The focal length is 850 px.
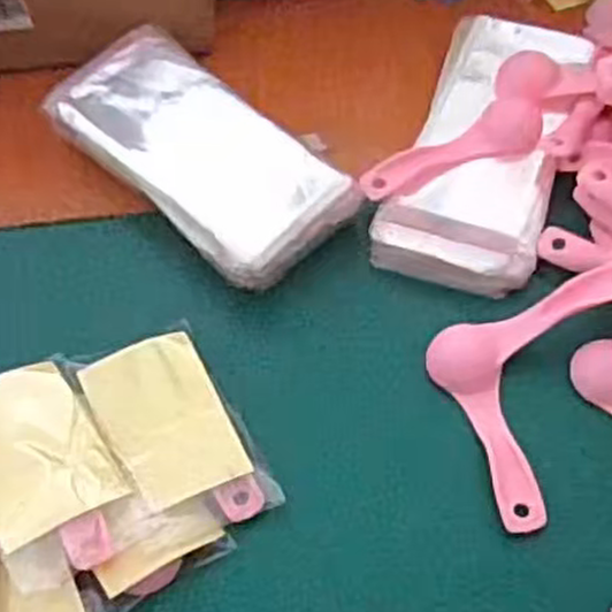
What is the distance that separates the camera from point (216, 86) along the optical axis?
0.519m

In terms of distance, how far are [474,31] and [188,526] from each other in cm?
34.8

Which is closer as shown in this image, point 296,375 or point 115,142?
point 296,375

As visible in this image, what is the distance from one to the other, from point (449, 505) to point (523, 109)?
0.781 feet

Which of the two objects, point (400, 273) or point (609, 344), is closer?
point (609, 344)

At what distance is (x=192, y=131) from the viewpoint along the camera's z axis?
500mm

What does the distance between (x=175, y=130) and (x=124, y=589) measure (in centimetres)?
25.9

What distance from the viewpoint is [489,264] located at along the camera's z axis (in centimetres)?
45.6

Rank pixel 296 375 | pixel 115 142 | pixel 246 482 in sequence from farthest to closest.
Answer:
pixel 115 142 > pixel 296 375 > pixel 246 482

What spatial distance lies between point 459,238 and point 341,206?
6.7cm

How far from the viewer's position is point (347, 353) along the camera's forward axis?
0.461 m

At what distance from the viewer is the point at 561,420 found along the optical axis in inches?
16.49

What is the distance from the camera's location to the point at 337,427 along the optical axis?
0.435 meters

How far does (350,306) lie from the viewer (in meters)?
0.477

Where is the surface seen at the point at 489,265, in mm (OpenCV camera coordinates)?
(98, -21, 456)

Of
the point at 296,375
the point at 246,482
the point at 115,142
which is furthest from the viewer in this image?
the point at 115,142

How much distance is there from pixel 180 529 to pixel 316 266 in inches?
6.91

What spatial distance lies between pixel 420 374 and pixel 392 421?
3.1 cm

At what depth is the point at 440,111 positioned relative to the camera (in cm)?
52.6

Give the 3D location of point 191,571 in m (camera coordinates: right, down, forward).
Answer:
(-0.053, 0.124, 0.390)

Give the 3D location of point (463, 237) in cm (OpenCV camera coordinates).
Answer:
(8.5, -3.7, 46.7)

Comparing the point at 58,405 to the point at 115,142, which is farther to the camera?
the point at 115,142

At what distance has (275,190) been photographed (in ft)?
1.538
